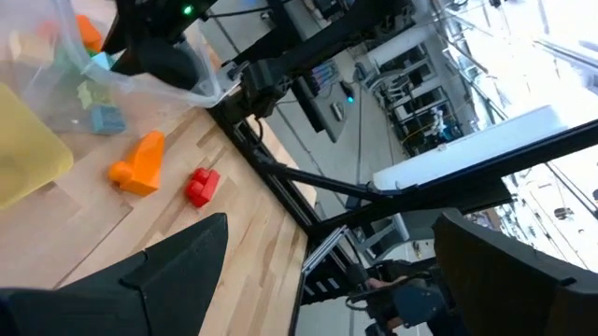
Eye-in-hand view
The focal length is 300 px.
the small light blue brick @ (106,116) approach depth from the gripper tips (cm) = 26.7
left/right shift for the yellow block @ (35,157) (cm; positive means left) = 28.0
end effector lateral offset to the small light blue brick @ (106,116) (cm; use signs: + is left) = 24.7
gripper approach distance the yellow block @ (35,157) (cm) = 19.3
